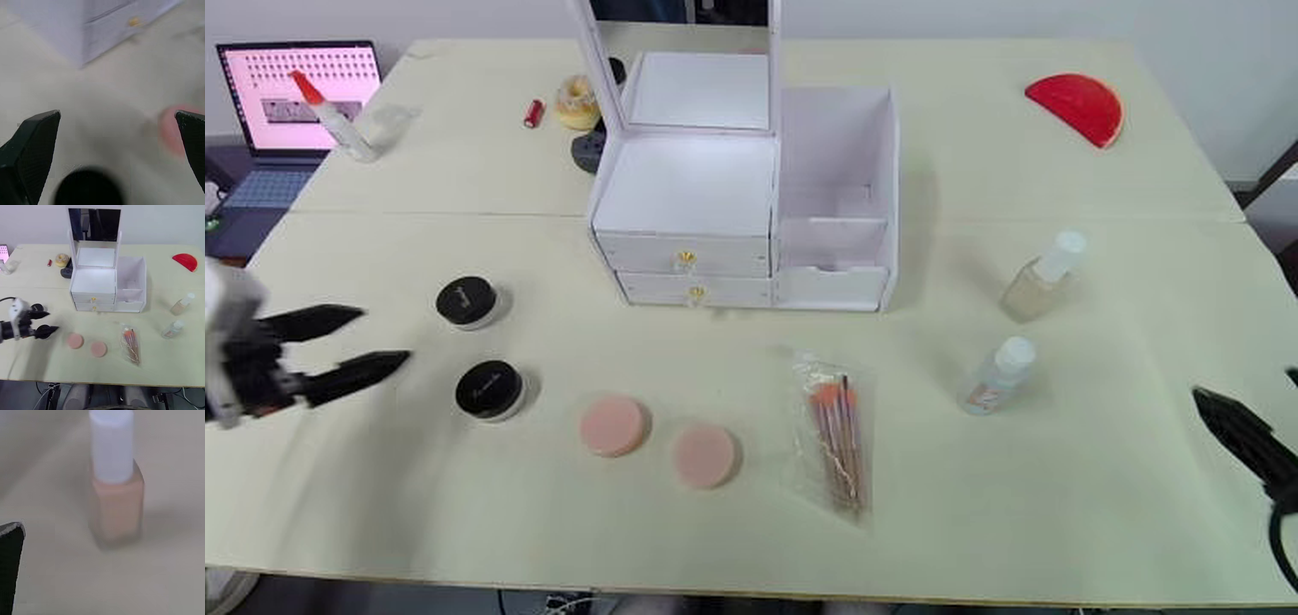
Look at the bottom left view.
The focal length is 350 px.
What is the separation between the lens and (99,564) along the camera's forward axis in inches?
9.77

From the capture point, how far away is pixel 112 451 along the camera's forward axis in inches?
7.69

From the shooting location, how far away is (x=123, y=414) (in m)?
0.186

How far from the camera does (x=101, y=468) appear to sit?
20.6 centimetres

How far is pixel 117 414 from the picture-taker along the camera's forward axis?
186 mm

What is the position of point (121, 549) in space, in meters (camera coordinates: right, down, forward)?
(0.013, 0.026, 0.255)

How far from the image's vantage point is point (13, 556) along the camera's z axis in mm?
94

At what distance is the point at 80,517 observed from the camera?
0.274 metres

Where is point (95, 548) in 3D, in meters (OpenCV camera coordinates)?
(-0.005, 0.025, 0.257)

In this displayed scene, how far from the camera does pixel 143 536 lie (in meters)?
0.260

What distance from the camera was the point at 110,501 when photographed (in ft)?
0.721
